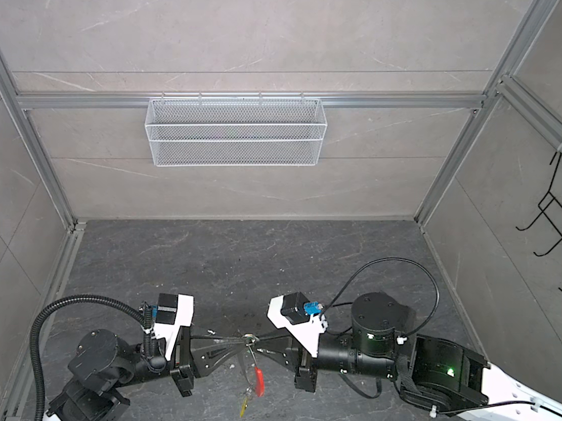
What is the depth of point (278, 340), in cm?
52.2
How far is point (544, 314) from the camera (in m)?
0.81
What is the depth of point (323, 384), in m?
0.89
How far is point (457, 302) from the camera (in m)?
1.08
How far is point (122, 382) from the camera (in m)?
0.50
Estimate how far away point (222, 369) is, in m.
0.91
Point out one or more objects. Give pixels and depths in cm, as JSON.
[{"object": "black corrugated cable conduit", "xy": [79, 298], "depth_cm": 42.8}]
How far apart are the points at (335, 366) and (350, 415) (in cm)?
43.1
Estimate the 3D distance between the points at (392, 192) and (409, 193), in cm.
6.0
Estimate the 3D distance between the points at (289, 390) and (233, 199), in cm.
61.2
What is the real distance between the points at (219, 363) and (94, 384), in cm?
17.4
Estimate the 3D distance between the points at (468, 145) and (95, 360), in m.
1.08
